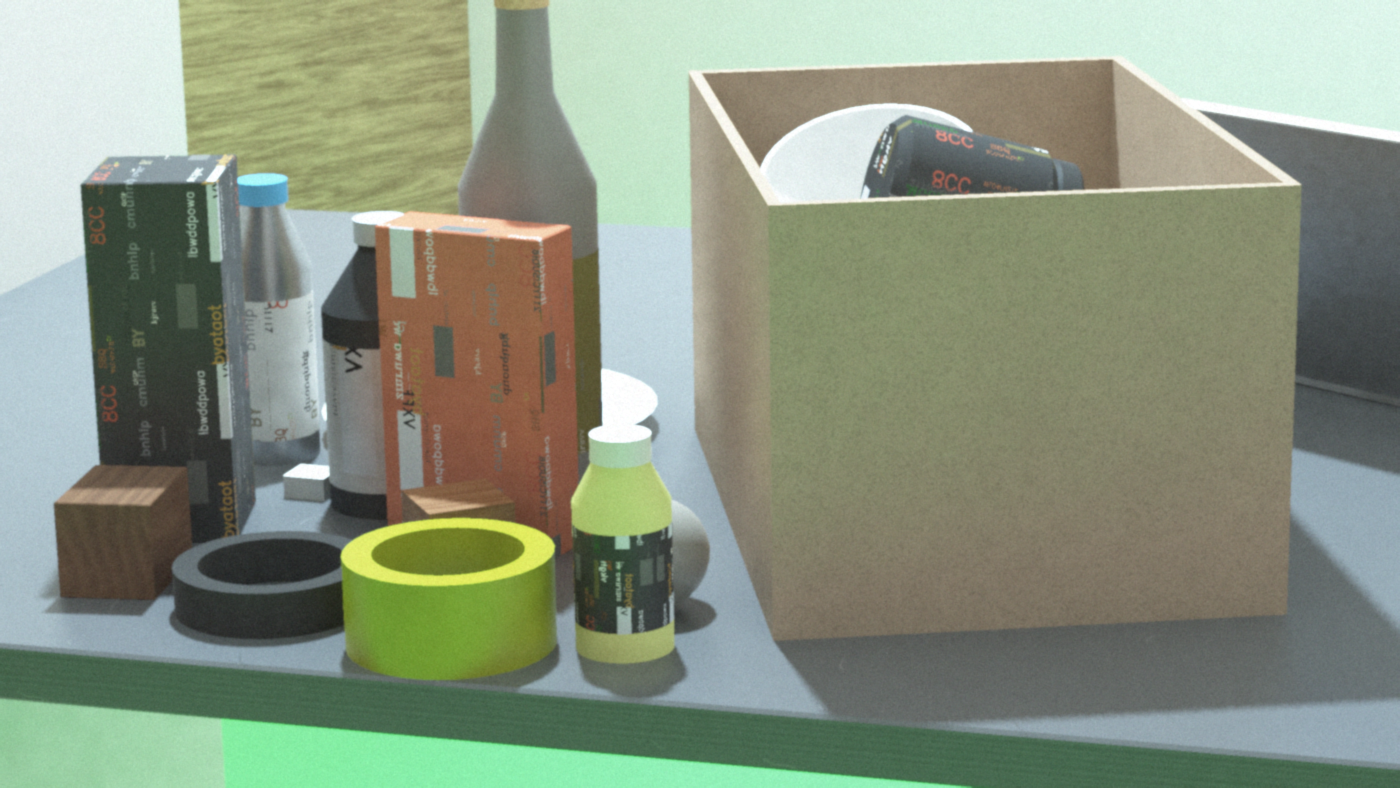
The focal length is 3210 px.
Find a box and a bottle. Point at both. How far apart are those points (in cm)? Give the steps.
Box: at (480, 362), depth ≈ 169.5 cm
Bottle: at (622, 551), depth ≈ 154.6 cm
Gap in the image plane ≈ 12.1 cm
Depth gap = 169.5 - 154.6 = 14.9 cm
Straight-line distance = √(gap in the image plane² + depth gap²) = √(12.1² + 14.9²) = 19.2 cm
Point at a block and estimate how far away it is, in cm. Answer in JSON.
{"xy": [122, 531], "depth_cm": 165.4}
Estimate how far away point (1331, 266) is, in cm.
191.9
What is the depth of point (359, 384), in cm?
177.0
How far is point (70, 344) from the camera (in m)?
2.178
